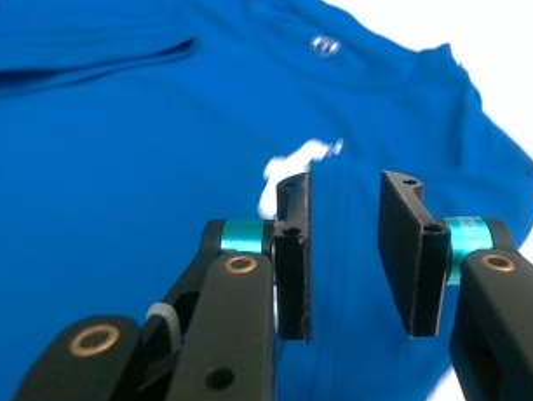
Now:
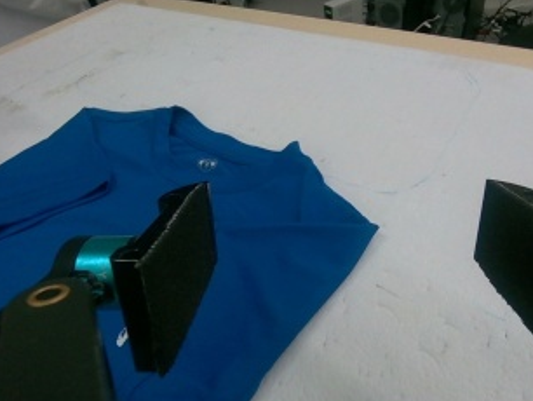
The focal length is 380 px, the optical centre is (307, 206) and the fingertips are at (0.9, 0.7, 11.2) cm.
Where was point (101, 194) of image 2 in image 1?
[182, 55]
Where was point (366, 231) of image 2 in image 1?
out of view
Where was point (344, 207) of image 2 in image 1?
[514, 152]
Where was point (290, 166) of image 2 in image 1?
[439, 77]
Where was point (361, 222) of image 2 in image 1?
out of view
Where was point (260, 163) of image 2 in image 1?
[396, 62]
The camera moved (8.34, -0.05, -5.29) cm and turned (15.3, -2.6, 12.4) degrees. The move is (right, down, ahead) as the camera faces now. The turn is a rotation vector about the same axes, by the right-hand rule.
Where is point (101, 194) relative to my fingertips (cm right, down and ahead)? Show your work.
Match in image 1: (182, 55)
Lens distortion: small
Without the rotation = (182, 55) rotated by (-15.3, 2.6, -12.4) degrees = (190, 190)
Parallax in x = 190 - 101 = 89 px
Pixels from centre = 190 - 307 = -117 px
Depth = (focal length * move right - pixels from centre * move ahead) / parallax = (380 * 8.34 - (-117) * (-5.29)) / 89 = (3169.2 - 618.93) / 89 = 2550.27 / 89 = 28.7 cm
Right of the camera = (x - centre x) * depth / focal length = (101 - 307) * 28.7 / 380 = -15.6 cm
Down from the camera = (y - centre y) * depth / focal length = (194 - 206) * 28.7 / 380 = -0.9 cm
From the fingertips = (right, down, depth) - fingertips = (-15.6, -0.9, 28.7) - (0.9, 0.7, 11.2) = (-16.5, -1.6, 17.5) cm
Would closing now pinch that exact spot? no
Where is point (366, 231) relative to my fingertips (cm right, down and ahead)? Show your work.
Match in image 1: out of view, so can't triangulate
Estimated depth: about 22.1 cm
Right of the camera = (x - centre x) * depth / focal length = (366 - 307) * 22.1 / 380 = 3.4 cm
Down from the camera = (y - centre y) * depth / focal length = (231 - 206) * 22.1 / 380 = 1.5 cm
From the fingertips = (right, down, depth) - fingertips = (3.4, 1.5, 22.1) - (0.9, 0.7, 11.2) = (2.5, 0.8, 10.9) cm
Would closing now pinch that exact spot? no
